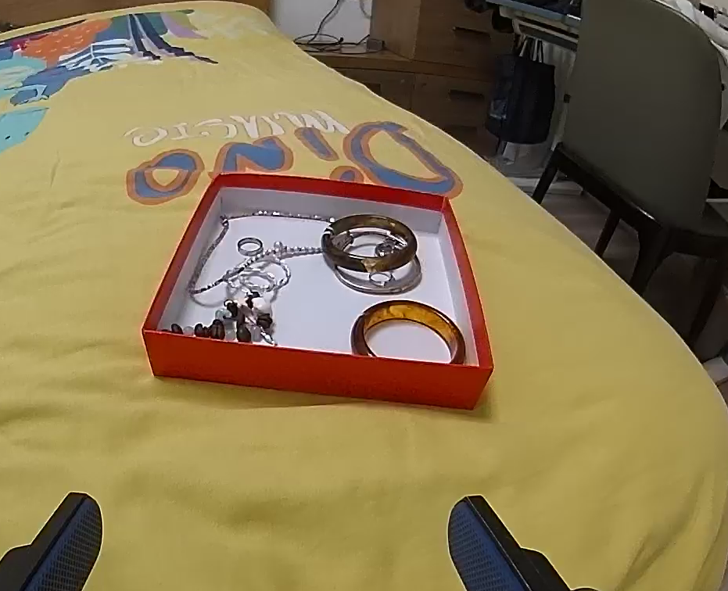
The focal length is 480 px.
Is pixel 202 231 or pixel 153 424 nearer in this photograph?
pixel 153 424

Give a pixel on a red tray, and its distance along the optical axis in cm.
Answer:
(311, 376), 26.6 cm

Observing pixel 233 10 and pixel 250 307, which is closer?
pixel 250 307

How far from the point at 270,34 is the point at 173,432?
1.352m

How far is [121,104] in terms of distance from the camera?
2.209ft

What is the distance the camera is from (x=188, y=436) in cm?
23.7

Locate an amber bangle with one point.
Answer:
[409, 329]

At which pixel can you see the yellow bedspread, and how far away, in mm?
(30,320), 280 mm

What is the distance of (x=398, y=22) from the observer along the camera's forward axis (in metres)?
1.690

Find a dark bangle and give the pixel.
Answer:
(370, 241)

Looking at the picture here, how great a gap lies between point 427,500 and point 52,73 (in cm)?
122.5

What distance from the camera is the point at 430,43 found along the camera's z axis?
164.2 cm

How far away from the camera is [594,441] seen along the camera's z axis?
275 mm

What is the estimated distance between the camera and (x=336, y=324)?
0.325m

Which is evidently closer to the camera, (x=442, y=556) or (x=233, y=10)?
(x=442, y=556)

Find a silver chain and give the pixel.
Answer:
(256,258)

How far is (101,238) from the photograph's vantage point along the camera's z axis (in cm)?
36.1

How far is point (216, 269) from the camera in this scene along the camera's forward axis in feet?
1.159

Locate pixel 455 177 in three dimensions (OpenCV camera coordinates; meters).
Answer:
(0.108, -0.138, 0.544)

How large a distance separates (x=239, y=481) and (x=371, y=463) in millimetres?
68

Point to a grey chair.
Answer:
(647,93)

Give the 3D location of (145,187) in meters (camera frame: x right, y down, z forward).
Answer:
(-0.212, -0.114, 0.438)

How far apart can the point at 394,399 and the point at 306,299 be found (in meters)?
0.104
